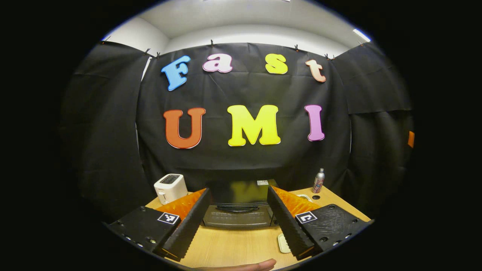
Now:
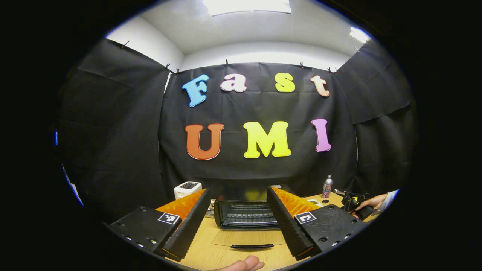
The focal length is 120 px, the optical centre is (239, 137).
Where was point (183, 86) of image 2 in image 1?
[163, 69]
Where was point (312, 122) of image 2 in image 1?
[305, 107]
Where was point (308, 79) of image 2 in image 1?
[303, 63]
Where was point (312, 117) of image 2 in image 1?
[305, 102]
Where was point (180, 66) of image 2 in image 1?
[162, 50]
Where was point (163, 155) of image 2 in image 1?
[144, 146]
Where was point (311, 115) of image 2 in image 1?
[305, 100]
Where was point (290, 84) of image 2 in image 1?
[282, 66]
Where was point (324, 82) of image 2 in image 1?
[320, 67]
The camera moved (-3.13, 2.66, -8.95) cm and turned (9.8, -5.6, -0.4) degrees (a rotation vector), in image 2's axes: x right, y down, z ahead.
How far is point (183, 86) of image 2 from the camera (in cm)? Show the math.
Same point in image 1: (163, 69)
Lens distortion: too large to triangulate
Depth by eye: about 92.5 cm
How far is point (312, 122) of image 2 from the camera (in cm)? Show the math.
Same point in image 1: (305, 107)
Lens distortion: too large to triangulate
Depth by eye: about 76.6 cm
